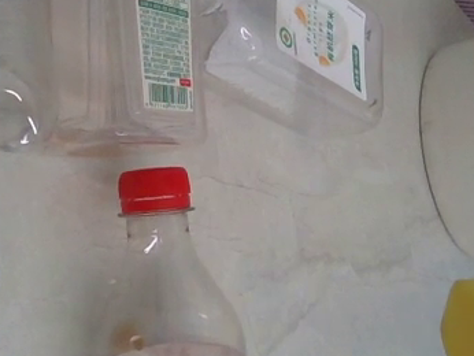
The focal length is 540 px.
Would the red cap at [159, 188] have to move leftward in the picture to reach its centre?
A) yes
B) no
Answer: B
Moving the red cap at [159, 188] away from the photo's centre by pushing: which side is the pusher on, right or left?
A) right
B) left
Answer: A
